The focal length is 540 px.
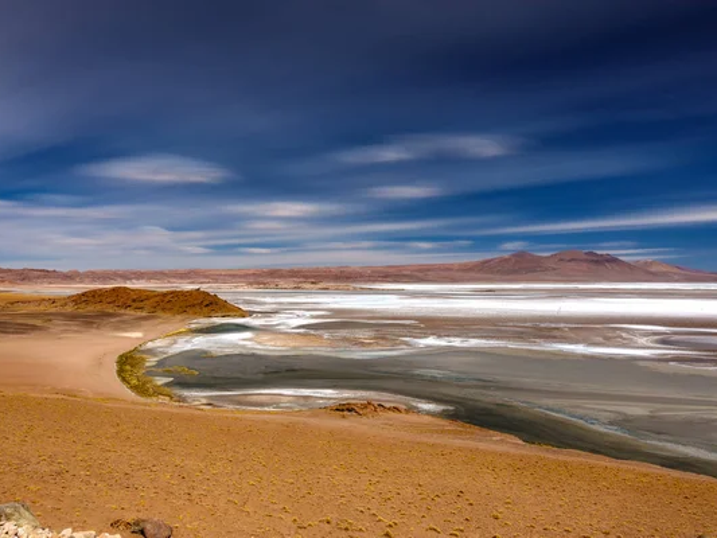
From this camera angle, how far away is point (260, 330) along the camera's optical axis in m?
33.9

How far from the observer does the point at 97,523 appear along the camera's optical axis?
6253mm

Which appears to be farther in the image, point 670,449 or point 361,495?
point 670,449

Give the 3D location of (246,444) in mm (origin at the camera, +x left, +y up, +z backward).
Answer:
(2112, -3324, -10102)

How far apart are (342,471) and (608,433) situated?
730 cm

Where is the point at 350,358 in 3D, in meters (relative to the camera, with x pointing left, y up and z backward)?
(0.35, -3.88, -23.17)

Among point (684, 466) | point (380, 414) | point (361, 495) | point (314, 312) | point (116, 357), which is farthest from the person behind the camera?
point (314, 312)

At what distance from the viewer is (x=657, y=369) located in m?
20.7

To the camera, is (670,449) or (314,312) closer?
(670,449)

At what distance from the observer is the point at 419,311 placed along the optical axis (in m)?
50.5

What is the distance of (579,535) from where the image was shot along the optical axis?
22.8 ft

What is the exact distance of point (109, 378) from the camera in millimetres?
18690

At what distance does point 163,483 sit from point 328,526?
104 inches

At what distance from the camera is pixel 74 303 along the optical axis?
168 feet

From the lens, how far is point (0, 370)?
19023mm

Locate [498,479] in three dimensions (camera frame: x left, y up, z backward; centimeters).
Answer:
(-230, -347, -885)

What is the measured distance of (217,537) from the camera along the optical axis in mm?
6265

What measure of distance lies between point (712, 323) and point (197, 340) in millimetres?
35600

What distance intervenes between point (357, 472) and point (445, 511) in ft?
6.11

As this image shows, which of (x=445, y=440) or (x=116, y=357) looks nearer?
(x=445, y=440)

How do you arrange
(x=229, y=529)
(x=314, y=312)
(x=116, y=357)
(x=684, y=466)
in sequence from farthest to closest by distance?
(x=314, y=312), (x=116, y=357), (x=684, y=466), (x=229, y=529)

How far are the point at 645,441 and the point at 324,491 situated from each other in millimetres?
8156

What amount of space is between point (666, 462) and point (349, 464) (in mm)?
6578
